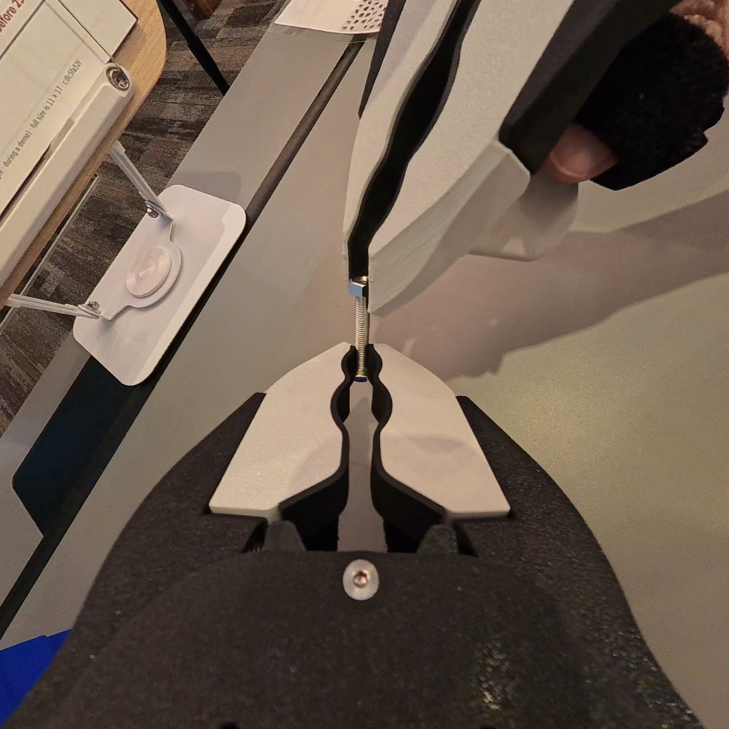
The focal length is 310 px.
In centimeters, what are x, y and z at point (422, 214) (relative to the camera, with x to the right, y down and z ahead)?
(1.4, -3.7, 7.6)

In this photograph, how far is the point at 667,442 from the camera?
0.562ft

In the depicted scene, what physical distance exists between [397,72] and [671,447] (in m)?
0.223

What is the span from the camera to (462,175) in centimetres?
6.7

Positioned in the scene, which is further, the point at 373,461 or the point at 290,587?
the point at 373,461

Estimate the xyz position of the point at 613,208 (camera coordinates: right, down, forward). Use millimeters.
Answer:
(174, -109, 214)

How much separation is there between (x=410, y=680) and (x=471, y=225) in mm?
86

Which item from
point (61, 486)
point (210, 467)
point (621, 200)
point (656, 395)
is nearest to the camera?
point (210, 467)

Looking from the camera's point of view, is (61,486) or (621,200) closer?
(621,200)

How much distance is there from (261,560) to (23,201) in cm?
26.6

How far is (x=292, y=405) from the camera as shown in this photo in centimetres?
9.1

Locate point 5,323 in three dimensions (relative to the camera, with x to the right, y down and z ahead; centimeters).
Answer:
(-222.5, -25.7, 189.8)

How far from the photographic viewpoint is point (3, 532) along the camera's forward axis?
12.64 inches

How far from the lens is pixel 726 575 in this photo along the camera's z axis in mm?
151

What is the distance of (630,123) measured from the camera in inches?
2.63

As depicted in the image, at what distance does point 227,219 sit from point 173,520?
354 mm

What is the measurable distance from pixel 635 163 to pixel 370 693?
0.116 metres

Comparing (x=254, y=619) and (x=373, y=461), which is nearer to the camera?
(x=254, y=619)

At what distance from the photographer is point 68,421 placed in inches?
13.23

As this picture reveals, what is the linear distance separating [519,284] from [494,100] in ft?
0.589

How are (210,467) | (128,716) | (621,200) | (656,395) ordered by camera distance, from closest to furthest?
1. (128,716)
2. (210,467)
3. (656,395)
4. (621,200)

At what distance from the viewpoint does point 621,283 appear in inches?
7.86

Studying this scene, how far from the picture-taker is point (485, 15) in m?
0.066
